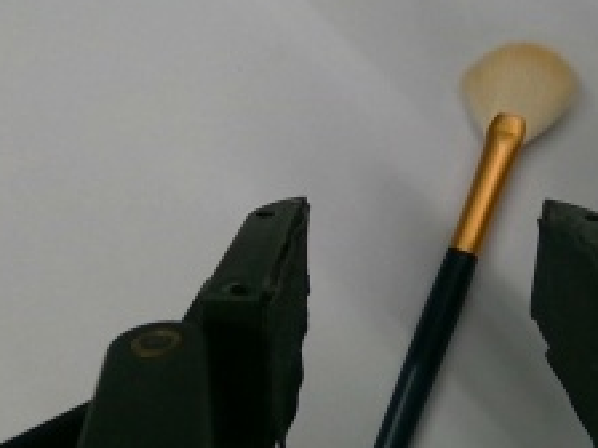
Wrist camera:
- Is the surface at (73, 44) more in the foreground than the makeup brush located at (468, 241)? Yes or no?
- No
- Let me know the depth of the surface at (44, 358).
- About 16.0 cm
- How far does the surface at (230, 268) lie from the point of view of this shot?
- About 8.0 cm
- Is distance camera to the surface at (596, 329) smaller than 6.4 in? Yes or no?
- Yes
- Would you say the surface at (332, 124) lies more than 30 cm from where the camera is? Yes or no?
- No
